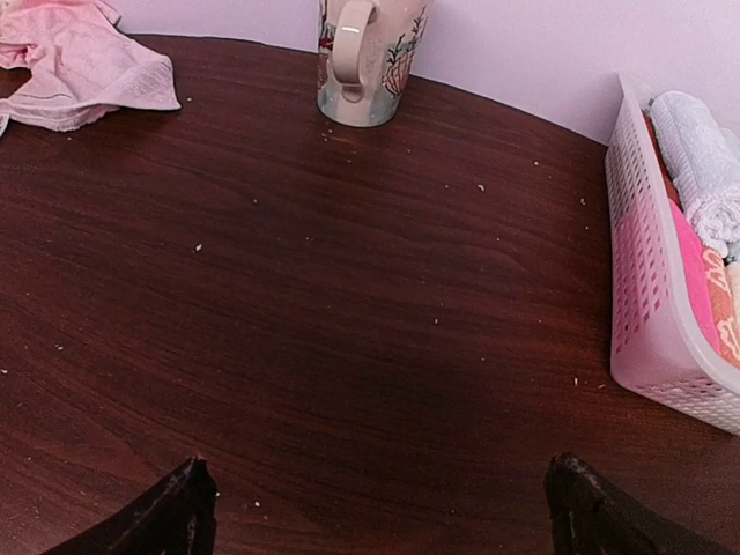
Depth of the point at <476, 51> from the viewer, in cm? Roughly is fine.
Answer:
Looks like 36 cm.
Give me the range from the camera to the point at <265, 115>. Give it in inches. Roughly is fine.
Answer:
Around 13 in.
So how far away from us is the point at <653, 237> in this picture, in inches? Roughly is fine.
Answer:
Around 8 in.
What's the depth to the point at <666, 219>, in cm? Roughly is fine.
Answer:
Maybe 18 cm.
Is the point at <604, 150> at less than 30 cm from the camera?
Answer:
No.
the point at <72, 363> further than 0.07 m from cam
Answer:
Yes.
